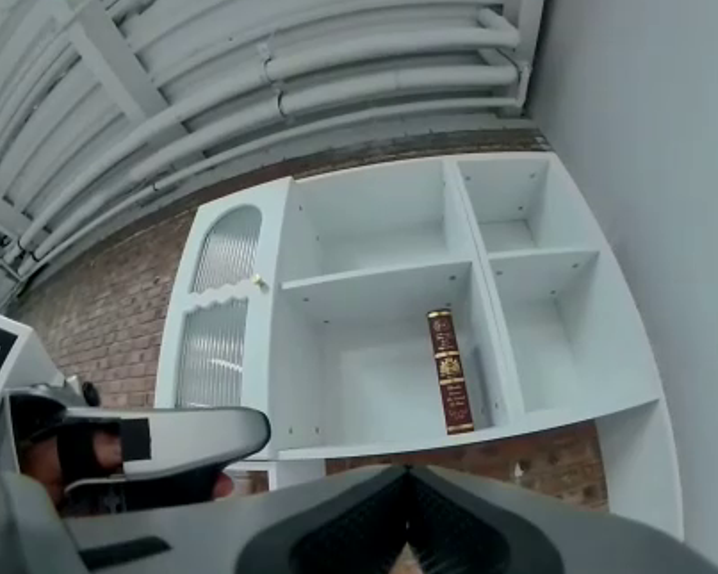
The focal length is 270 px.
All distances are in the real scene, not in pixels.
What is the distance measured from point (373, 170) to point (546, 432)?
0.819m

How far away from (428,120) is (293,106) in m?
0.660

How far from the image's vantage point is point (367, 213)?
0.799 meters

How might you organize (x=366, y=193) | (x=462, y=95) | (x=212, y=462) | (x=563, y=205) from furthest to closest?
(x=462, y=95) > (x=366, y=193) > (x=563, y=205) > (x=212, y=462)

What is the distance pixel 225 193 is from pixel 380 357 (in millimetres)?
1226

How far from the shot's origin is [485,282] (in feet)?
1.489

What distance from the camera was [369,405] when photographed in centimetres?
61.9

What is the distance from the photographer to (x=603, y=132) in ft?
2.172

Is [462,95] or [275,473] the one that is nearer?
[275,473]

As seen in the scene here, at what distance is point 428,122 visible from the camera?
4.200 feet

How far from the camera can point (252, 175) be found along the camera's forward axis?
1395 millimetres

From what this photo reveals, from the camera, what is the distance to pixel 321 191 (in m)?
0.737

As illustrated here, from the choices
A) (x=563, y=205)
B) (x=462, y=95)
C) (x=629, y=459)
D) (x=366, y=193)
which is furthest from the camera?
(x=462, y=95)

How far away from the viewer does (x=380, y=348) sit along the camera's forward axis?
2.246ft

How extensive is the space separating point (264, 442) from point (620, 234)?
108.3cm

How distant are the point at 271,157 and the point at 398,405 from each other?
1.391m

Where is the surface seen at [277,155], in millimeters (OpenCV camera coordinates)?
(-444, -694, 1415)

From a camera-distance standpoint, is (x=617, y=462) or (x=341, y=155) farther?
(x=341, y=155)

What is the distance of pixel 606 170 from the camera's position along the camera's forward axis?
0.679 metres

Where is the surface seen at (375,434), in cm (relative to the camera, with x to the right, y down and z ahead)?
(2.8, 34.8, 58.1)

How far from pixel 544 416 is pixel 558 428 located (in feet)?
1.173

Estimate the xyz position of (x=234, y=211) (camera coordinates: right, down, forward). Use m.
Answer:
(-0.332, -0.205, 0.716)
